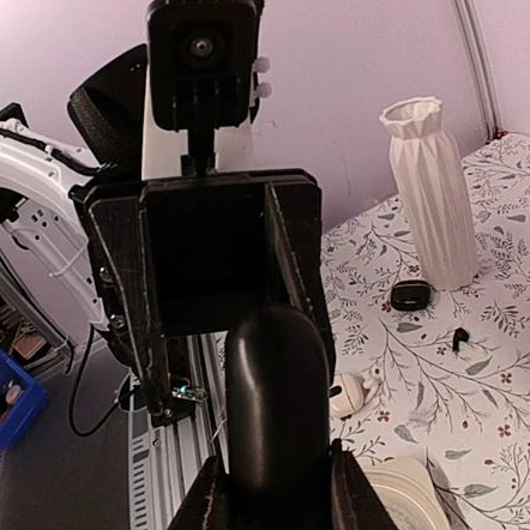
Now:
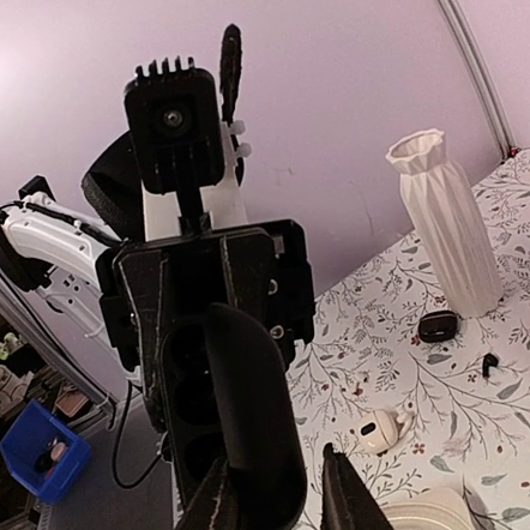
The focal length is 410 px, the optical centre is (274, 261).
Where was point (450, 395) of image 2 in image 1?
[418, 365]
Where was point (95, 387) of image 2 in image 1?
[54, 329]
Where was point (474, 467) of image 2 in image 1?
[438, 439]
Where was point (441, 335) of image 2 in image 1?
[413, 304]
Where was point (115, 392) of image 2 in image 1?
[75, 335]
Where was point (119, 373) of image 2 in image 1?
[81, 316]
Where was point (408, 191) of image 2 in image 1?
[398, 155]
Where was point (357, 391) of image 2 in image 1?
hidden
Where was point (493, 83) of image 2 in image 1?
[489, 63]
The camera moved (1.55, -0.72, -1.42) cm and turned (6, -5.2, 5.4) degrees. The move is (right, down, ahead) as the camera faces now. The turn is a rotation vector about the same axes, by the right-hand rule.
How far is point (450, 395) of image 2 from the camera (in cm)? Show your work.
Same point in image 1: (418, 365)
Lens distortion: too large to triangulate
Depth by eye: about 42.7 cm
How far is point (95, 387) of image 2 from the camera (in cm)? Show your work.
Same point in image 1: (54, 329)
Lens distortion: too large to triangulate
Depth by eye: about 79.4 cm
